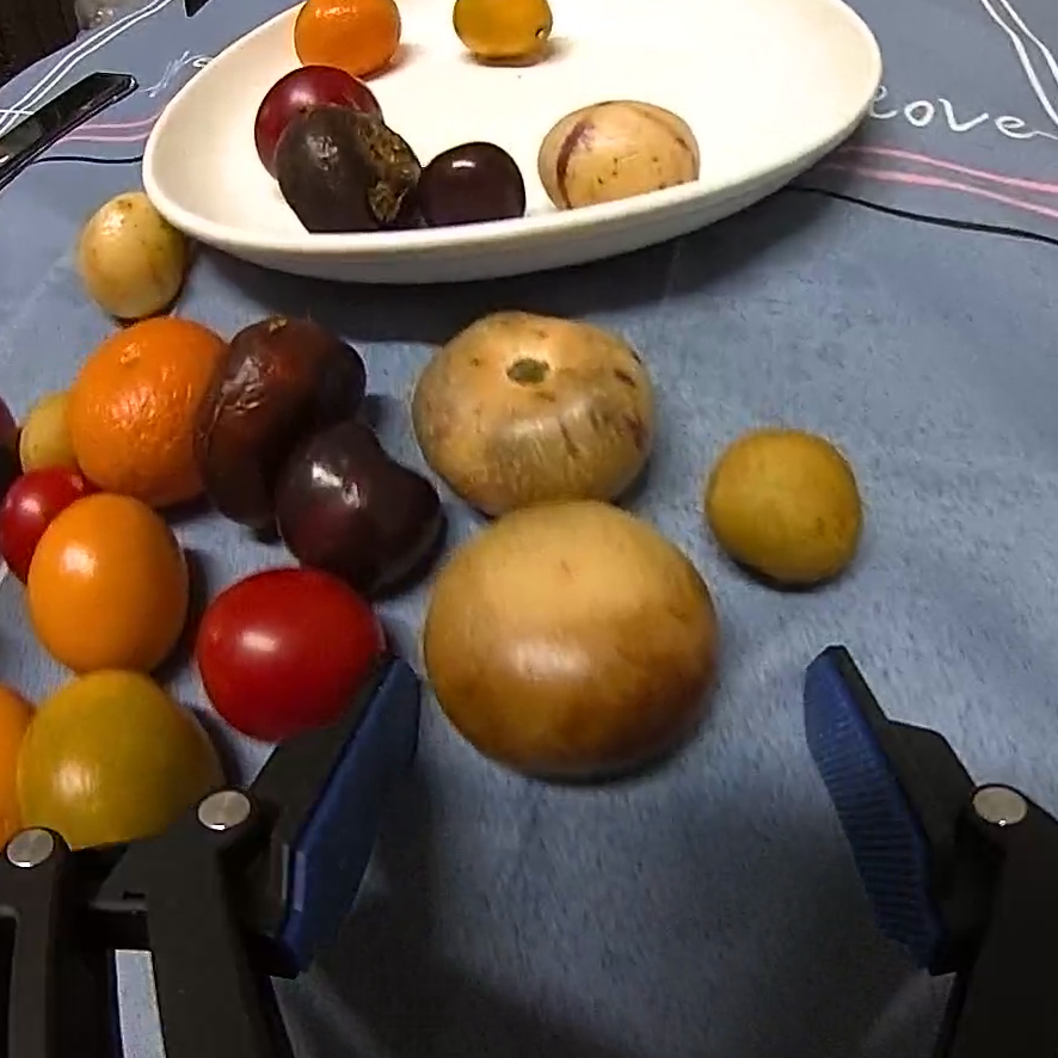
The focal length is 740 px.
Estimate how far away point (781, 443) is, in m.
0.124
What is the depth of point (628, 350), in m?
0.134
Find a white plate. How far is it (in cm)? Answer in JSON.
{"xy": [734, 43], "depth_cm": 24.7}
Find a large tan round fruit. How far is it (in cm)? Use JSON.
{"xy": [569, 646], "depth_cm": 9.7}
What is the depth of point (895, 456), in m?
0.145
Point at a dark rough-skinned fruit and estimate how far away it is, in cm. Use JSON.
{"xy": [283, 382], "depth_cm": 12.3}
